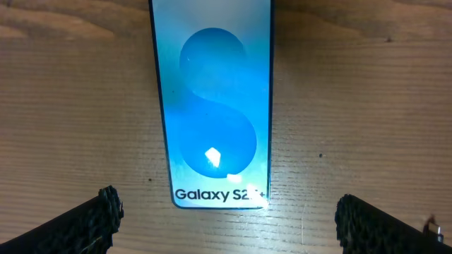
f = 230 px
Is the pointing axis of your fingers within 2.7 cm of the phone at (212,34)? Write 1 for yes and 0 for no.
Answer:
0
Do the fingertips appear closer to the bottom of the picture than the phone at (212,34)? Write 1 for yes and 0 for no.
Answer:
1.
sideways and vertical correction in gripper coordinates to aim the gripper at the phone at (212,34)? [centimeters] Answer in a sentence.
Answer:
The alignment correction needed for the phone at (212,34) in gripper coordinates is 0.8 cm left and 6.2 cm up.
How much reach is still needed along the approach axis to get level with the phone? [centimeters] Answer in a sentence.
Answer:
Counting only the direction the gripper points, the phone is ahead of the jaw tips by 7.9 cm.
